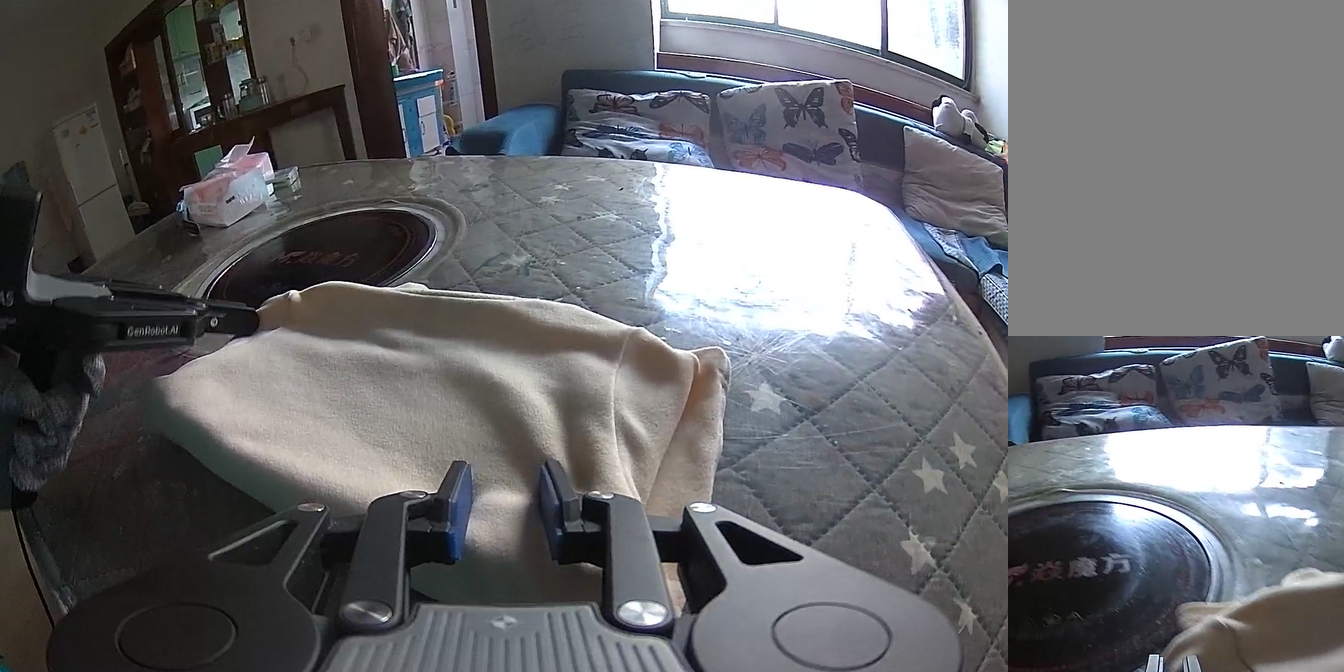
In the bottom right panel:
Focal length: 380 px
* **distance camera to the dark round cooktop at column 1062, row 590:** 24 cm
* **Euclidean distance the dark round cooktop at column 1062, row 590 to the spot at column 1104, row 647:** 6 cm
* **the spot at column 1069, row 352 or the spot at column 1104, row 647 farther away:** The spot at column 1069, row 352
* **the spot at column 1309, row 592 vs the spot at column 1037, row 568 nearer:** The spot at column 1309, row 592
